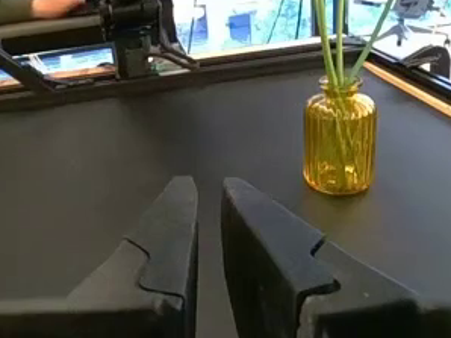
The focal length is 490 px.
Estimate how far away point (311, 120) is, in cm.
42.0
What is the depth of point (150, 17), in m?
0.714
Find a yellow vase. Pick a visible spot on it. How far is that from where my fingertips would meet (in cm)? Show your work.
Where the fingertips would meet: pixel (221, 197), depth ≈ 10.9 cm
Yellow vase: pixel (339, 111), depth ≈ 40.0 cm
Forward = object depth − fingertip depth = 40.0 − 10.9 = 29.1 cm
Right of the fingertips ≈ 12.5 cm
Down from the fingertips ≈ -2.0 cm
Distance = √(forward² + right² + down²) = √(29.1² + 12.5² + (-2.0)²) = 31.7 cm
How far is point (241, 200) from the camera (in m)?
0.092
